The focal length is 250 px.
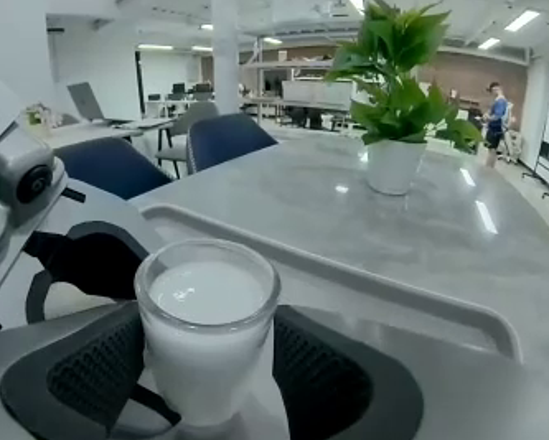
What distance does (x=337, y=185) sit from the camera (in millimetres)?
475

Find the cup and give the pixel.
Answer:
(206, 313)

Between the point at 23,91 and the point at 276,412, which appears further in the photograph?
the point at 23,91

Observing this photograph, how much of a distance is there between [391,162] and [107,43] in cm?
608.0

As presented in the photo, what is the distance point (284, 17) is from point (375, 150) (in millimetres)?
2458

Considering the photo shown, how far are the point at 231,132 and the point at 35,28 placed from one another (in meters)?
2.64

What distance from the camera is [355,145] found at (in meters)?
0.78

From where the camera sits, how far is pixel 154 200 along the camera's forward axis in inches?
14.75

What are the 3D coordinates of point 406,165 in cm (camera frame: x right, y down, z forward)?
(22.2, -8.4, 40.7)

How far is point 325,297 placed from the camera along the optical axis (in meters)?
0.21

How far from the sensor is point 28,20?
44.49 inches

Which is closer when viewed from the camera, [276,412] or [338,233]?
[276,412]

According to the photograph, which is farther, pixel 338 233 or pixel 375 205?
pixel 375 205

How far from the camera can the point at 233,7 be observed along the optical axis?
2.28 metres

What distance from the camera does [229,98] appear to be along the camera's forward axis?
2.80 metres

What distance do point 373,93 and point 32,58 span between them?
2.90 meters

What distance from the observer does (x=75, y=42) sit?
302.3 centimetres

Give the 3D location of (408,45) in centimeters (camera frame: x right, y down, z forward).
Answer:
(19.5, -22.5, 28.7)
